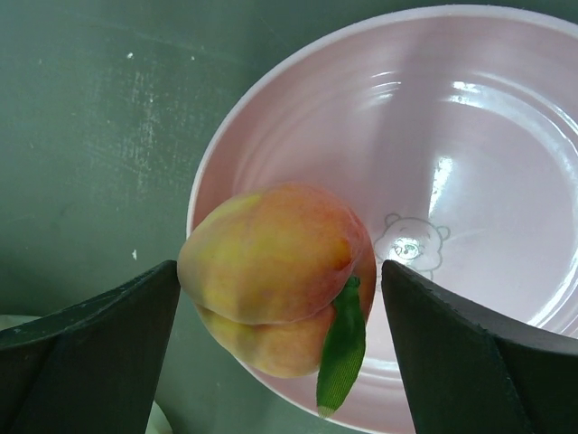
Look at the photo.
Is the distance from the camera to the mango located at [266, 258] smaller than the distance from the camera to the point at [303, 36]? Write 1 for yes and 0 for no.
1
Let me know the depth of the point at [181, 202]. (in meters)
Somewhere near 0.184 meters.
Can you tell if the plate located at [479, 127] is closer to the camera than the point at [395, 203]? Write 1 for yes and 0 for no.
1
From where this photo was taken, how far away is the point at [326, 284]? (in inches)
About 4.5 inches.
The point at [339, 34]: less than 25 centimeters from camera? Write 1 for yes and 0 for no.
1
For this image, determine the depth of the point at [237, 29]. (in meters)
It's roughly 0.145 meters from the lens.
